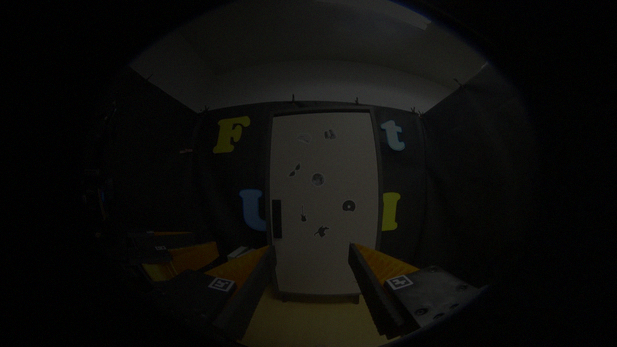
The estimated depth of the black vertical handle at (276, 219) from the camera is 471 mm.
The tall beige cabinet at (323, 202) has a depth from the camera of 472 mm.
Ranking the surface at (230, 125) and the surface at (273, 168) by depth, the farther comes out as the surface at (230, 125).
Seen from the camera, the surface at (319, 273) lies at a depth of 436 mm.
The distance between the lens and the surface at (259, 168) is 953 mm.
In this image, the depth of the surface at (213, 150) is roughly 968 mm.
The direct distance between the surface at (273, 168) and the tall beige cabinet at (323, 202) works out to 212 mm.
